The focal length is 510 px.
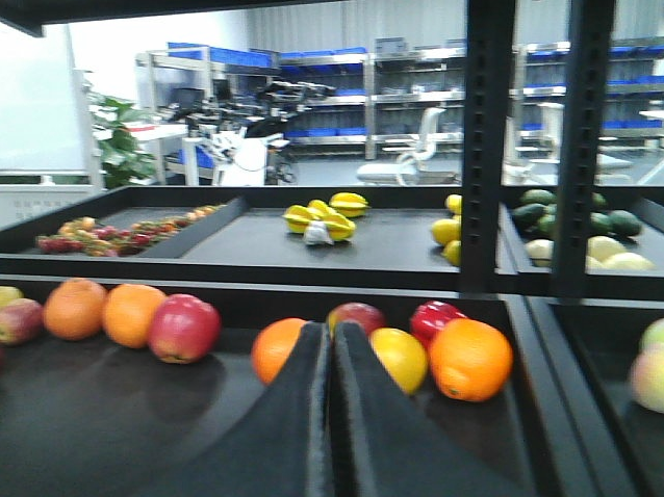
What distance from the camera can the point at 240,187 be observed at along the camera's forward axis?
1624mm

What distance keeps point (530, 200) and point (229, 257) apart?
0.813m

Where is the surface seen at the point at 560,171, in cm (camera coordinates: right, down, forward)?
(30.8, -10.5, 69.9)

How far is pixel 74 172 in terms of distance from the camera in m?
1.612

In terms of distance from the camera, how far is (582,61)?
62.7cm

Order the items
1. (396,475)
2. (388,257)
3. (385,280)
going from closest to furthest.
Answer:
(396,475) → (385,280) → (388,257)

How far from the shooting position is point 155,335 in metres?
0.697

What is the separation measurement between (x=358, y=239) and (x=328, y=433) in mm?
1161

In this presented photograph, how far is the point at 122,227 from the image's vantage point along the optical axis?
57.83 inches

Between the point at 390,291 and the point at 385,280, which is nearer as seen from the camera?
the point at 390,291

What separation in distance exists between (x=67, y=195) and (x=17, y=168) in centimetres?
18.3

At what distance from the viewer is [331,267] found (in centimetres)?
88.9

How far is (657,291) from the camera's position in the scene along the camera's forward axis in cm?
78.4

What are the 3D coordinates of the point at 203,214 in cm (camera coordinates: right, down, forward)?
(-37.0, -9.7, 147.5)

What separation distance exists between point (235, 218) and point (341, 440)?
144.7 centimetres

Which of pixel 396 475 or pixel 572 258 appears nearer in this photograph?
pixel 396 475

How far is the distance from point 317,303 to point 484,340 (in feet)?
0.904

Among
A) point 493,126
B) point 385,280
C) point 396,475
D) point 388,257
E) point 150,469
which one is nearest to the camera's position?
point 396,475

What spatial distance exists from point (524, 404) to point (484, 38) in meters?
0.446

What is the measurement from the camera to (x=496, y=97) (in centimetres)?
68.2

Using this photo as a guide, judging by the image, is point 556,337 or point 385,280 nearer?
point 556,337

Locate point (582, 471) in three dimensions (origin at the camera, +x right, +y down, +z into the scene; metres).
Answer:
(0.196, 0.175, 0.413)

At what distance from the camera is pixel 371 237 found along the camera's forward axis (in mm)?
1274
